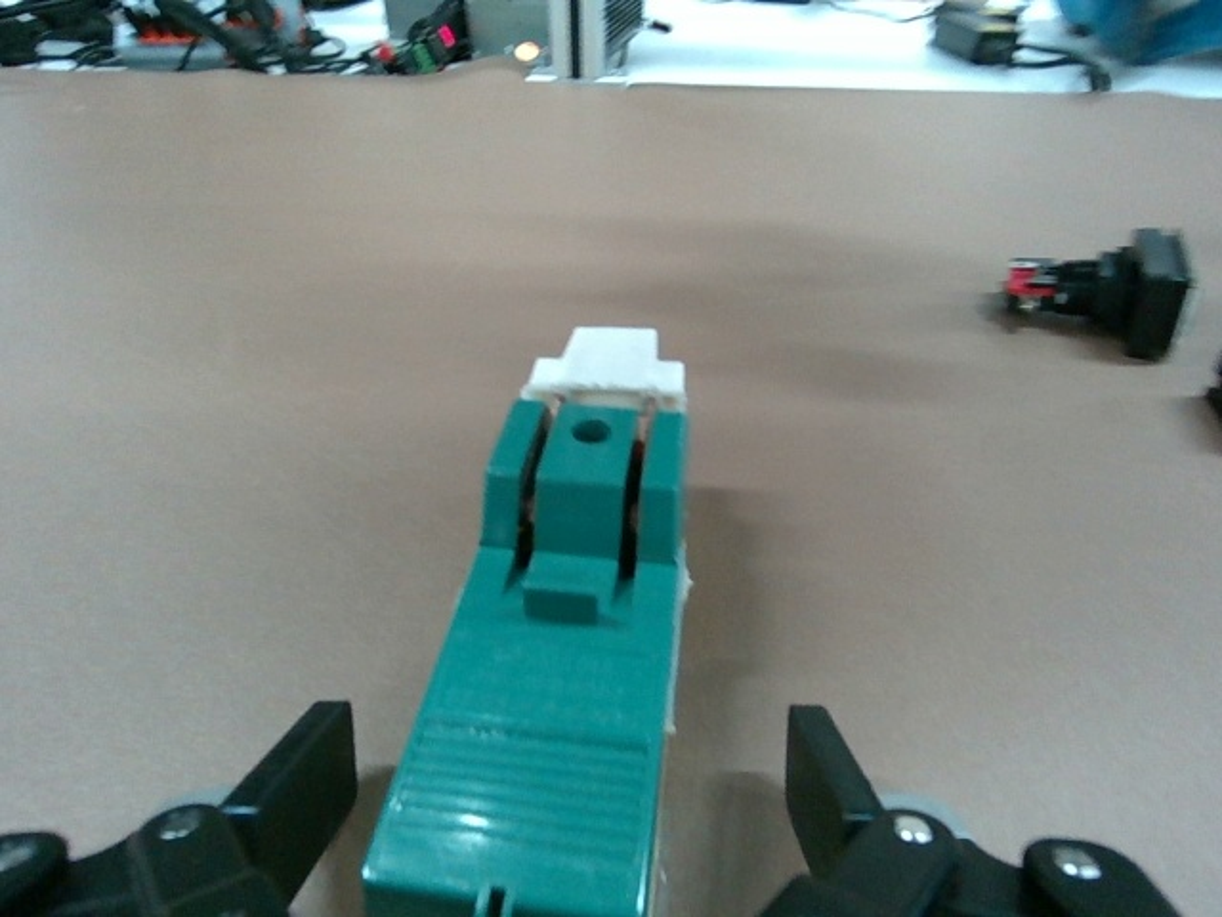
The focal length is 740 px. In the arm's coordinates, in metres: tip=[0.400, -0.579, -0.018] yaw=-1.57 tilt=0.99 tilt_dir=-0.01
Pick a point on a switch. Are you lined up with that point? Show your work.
Switch: at (573, 650)
Spot straight below the gripper: (570, 746)
Offset right in the image: about 0.002 m
Offset up in the image: about -0.003 m
Image right, in the arm's axes = (cos(yaw), sin(yaw)) = (cos(-1.57), sin(-1.57)) = (0.001, -1.000)
Image up, in the arm's axes = (-sin(yaw), cos(yaw)) = (1.000, 0.001)
Move = offset right * image right + offset up * image up = 0.002 * (0.001, -1.000) + (-0.003) * (1.000, 0.001) = (-0.003, -0.002) m
New position = tip + move = (0.400, -0.579) + (-0.003, -0.002) = (0.397, -0.581) m
Distance to move = sqrt((-0.003)^2 + (-0.002)^2) = 0.004 m
Lined up (within 0.02 m)? 0.004 < 0.02, so yes
